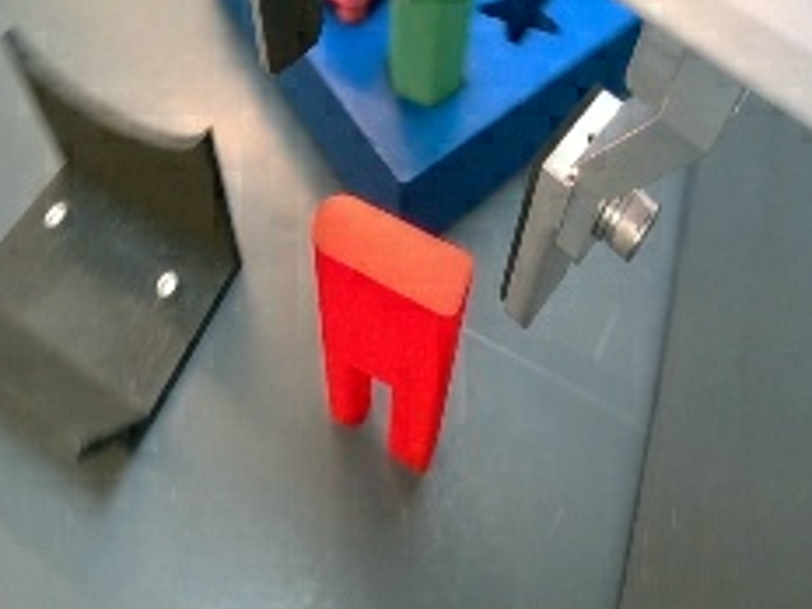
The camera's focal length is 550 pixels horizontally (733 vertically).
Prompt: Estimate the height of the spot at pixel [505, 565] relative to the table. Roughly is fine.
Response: 0.00 meters

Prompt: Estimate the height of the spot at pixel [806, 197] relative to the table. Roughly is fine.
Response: 0.05 meters

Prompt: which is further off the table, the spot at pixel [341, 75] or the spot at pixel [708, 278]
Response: the spot at pixel [341, 75]

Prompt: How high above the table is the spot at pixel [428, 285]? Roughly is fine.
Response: 0.10 meters

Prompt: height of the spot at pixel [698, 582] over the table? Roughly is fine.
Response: 0.03 meters

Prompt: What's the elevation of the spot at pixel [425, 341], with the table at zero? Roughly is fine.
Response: 0.09 meters

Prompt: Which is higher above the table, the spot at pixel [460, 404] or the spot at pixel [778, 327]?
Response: the spot at pixel [778, 327]

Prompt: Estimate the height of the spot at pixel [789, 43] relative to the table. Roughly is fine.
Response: 0.20 meters

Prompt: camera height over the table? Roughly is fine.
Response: 0.24 meters

